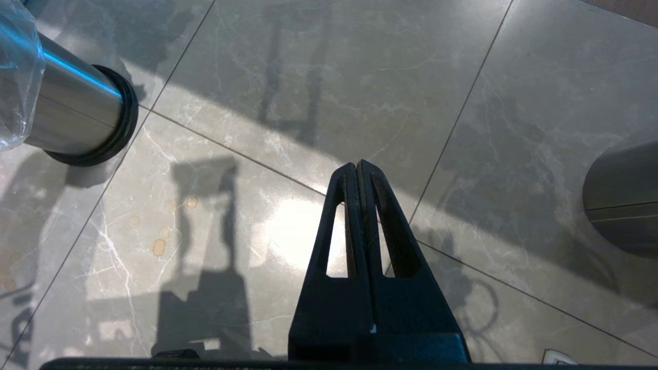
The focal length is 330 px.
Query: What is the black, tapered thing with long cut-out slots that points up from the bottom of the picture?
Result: It is a gripper with its two fingers close together.
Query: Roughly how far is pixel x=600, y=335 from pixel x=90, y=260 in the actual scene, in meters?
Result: Around 0.983 m
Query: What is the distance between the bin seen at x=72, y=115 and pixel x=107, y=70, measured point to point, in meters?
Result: Around 0.178 m
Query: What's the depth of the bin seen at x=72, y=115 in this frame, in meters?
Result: Around 0.576 m
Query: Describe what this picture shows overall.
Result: The camera looks down past a black gripper with two tapered fingers at a grey, marble-patterned tiled floor. Metallic cylindrical objects stand near the left and right edges, the left one with a black base and clear plastic at its top. Sunlight and shadows fall across the tiles, and there are a few brownish spots on the floor.
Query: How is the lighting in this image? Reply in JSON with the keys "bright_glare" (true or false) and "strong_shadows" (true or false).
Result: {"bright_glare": true, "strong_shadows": true}
